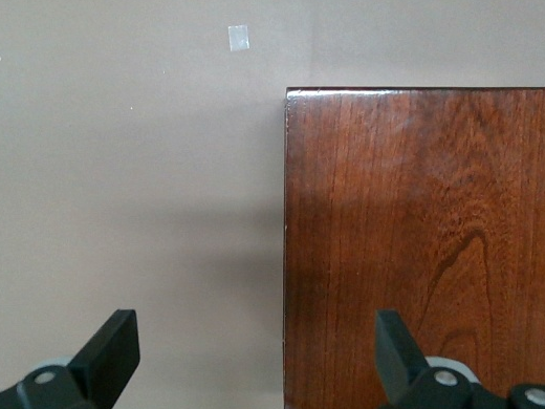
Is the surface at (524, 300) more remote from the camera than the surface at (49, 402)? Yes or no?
Yes
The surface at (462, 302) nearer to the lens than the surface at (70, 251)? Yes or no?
Yes
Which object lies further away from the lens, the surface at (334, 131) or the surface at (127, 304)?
surface at (127, 304)
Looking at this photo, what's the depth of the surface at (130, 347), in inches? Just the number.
5.9
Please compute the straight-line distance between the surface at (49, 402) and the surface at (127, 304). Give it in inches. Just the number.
20.3
